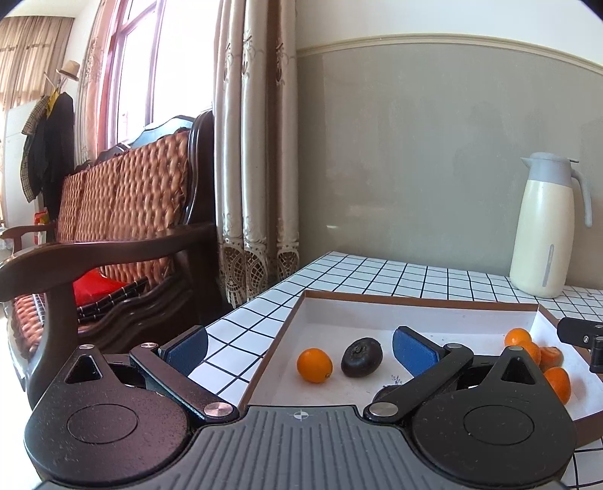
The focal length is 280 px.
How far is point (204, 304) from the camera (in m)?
0.75
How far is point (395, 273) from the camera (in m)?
0.55
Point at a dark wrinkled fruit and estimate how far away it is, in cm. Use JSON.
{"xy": [361, 357], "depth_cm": 24.8}
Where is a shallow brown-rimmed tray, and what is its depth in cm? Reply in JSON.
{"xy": [413, 303], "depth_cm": 32.0}
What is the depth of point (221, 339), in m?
0.32
